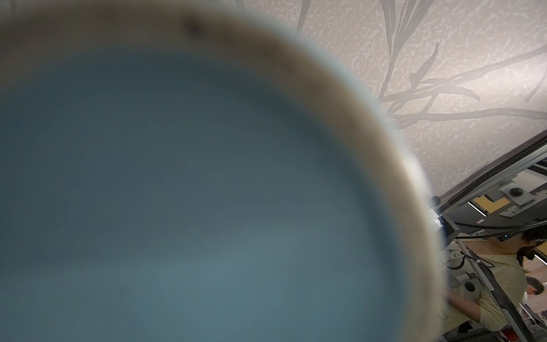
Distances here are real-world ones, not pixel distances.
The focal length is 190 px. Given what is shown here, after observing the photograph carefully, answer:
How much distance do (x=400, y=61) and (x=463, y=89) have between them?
181 millimetres

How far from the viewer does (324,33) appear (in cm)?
57.2

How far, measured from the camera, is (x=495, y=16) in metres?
0.467

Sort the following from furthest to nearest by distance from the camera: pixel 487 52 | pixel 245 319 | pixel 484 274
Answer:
pixel 484 274 > pixel 487 52 > pixel 245 319

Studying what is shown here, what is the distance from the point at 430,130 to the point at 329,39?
0.399 m

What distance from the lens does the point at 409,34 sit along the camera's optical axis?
52.1 cm

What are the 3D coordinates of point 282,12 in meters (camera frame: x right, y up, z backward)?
(0.031, 0.448, -0.582)

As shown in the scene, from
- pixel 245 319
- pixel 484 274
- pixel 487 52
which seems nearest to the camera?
pixel 245 319

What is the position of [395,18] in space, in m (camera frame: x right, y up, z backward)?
(0.334, 0.385, -0.518)

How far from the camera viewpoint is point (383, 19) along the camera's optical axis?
0.526 metres

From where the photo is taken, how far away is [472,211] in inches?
23.67

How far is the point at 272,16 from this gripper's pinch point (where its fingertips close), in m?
0.701

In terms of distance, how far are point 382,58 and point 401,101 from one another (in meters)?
0.130

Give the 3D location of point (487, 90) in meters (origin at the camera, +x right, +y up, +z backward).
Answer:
(0.579, 0.202, -0.516)

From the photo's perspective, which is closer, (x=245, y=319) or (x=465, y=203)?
(x=245, y=319)

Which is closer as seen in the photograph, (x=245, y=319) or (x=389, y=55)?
(x=245, y=319)

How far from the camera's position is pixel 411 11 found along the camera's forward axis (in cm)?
50.6

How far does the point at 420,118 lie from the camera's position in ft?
1.891

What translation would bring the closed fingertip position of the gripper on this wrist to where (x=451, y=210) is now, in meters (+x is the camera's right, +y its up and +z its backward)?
(0.564, -0.067, -0.510)

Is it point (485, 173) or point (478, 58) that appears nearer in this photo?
point (478, 58)

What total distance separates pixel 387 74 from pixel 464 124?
10.10 inches

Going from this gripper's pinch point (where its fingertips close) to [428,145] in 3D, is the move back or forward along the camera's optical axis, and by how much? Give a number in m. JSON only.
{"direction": "forward", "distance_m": 0.499}

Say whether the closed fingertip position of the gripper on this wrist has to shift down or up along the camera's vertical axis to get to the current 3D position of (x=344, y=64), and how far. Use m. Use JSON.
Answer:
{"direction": "up", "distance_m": 0.352}

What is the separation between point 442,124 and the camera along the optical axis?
0.567 meters

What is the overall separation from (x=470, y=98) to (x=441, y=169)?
200mm

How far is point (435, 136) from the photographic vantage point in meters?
0.580

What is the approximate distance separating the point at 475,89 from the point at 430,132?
0.137 meters
